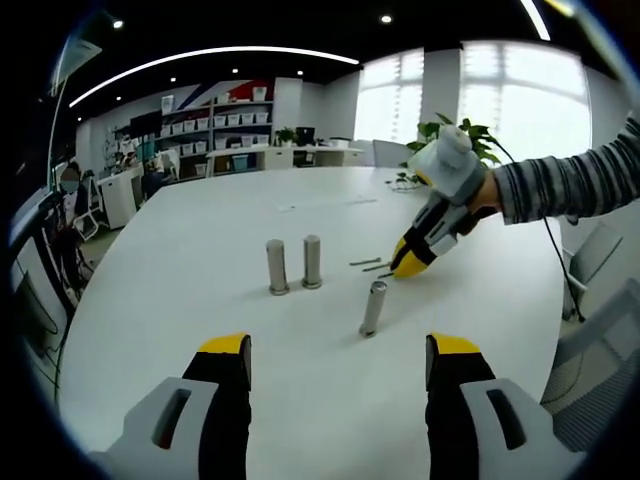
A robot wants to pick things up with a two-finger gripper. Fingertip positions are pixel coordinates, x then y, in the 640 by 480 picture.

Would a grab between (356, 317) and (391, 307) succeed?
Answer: Yes

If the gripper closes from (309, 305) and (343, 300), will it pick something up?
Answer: No

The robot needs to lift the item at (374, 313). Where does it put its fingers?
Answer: [[352, 314], [389, 304]]

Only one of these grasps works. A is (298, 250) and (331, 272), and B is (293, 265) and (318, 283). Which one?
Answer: A

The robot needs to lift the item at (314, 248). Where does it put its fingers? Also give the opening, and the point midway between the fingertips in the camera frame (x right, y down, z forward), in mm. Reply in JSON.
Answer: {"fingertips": [[294, 261], [328, 262]], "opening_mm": 39, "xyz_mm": [-26, 20, 250]}

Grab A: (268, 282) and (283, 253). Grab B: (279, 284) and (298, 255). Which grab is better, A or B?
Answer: A

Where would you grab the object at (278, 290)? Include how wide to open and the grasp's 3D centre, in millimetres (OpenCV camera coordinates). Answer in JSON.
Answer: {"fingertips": [[263, 264], [289, 270]], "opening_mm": 34, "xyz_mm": [-65, 25, 233]}

